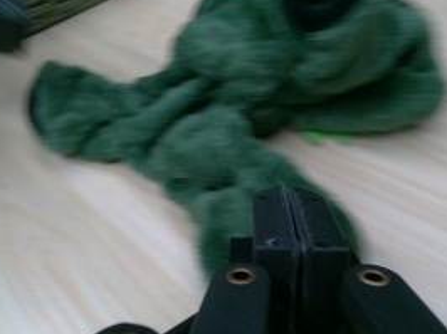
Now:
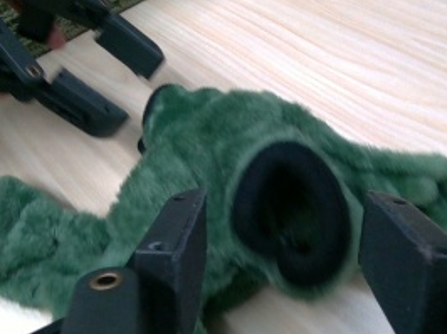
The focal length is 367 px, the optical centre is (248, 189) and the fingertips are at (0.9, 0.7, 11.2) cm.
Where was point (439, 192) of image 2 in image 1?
[397, 61]
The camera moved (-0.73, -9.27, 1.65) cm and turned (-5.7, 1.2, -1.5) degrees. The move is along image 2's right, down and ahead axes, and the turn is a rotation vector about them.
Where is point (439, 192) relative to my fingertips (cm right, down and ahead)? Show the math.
Same point in image 1: (397, 61)
Lens distortion: small
With the camera's turn undone = (397, 61) rotated by (5.7, -1.2, 1.5) degrees = (398, 24)
Shift in y = 24 − 192 = -168 px
Pixels from centre = 24 − 189 = -165 px
Depth = (focal length × move down − pixels from centre × move ahead) ÷ shift = (367 × (-9.27) − (-165) × 1.65) ÷ (-168) = (-3402.09 − (-272.25)) ÷ (-168) = -3129.84 ÷ (-168) = 18.6 cm
Right of the camera = (x − centre x) × depth ÷ focal length = (439 − 248) × 18.6 ÷ 367 = 9.7 cm
Down from the camera = (y − centre y) × depth ÷ focal length = (192 − 189) × 18.6 ÷ 367 = 0.2 cm
From the fingertips = (right, down, depth) − fingertips = (9.7, 0.2, 18.6) − (0.9, 0.7, 11.2) = (8.8, -0.5, 7.4) cm
Is that point where the fingertips would close? no
